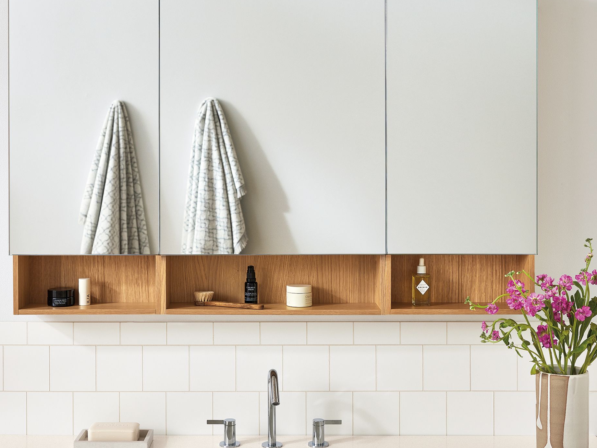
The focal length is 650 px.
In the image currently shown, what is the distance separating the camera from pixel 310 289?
72.8 inches

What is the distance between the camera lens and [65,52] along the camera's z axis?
172 centimetres

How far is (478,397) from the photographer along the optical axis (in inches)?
75.5

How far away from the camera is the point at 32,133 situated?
171 centimetres

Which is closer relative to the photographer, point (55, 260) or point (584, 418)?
point (584, 418)

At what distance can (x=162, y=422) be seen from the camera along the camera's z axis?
189cm

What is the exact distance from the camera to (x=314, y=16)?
175cm

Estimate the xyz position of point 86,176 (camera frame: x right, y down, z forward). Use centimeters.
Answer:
(-57, -13, 172)

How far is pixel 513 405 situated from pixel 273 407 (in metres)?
0.72

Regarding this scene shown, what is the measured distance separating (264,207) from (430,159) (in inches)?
18.0

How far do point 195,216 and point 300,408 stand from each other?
2.16 feet

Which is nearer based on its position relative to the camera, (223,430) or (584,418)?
(584,418)

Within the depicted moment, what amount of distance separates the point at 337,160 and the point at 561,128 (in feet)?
2.24

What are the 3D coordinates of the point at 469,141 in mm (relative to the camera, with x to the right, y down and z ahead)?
(448, -216, 1746)

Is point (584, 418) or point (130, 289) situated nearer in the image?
point (584, 418)

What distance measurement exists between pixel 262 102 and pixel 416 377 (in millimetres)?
912

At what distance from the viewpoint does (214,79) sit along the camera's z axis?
1.73 m

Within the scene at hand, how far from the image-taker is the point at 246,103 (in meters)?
1.74

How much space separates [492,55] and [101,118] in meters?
1.05

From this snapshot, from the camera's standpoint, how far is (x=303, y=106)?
5.71 ft

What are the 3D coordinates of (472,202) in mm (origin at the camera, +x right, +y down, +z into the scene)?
(458, -57, 1743)
